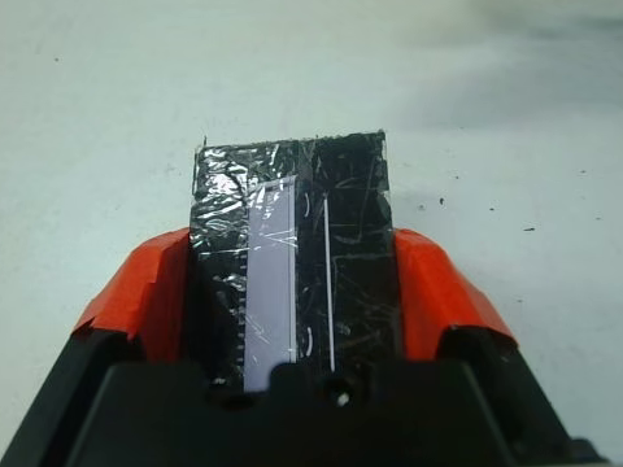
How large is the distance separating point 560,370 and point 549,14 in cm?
17.5

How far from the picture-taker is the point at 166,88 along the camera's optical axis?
0.184m

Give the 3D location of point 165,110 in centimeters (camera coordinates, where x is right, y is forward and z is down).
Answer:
(-6.5, 17.7, -5.4)

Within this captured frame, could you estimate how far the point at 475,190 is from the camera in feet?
0.483

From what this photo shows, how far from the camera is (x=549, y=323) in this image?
0.389 feet

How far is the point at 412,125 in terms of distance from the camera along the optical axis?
0.546ft

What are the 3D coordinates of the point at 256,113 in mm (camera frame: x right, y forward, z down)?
(-24, 174, -51)

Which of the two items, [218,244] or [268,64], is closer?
[218,244]

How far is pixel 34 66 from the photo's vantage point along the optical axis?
0.652 feet

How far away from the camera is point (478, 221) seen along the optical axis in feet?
0.459

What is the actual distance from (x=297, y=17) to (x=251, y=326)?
0.568 ft

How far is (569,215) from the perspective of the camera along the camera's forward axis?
0.140m

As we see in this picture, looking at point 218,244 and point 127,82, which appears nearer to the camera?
point 218,244

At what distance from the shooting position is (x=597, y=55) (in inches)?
7.35

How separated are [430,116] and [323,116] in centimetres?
4.3

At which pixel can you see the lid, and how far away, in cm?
(295, 231), 11.1 cm

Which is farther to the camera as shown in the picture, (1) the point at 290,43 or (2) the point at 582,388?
(1) the point at 290,43

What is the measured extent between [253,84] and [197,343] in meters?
0.128
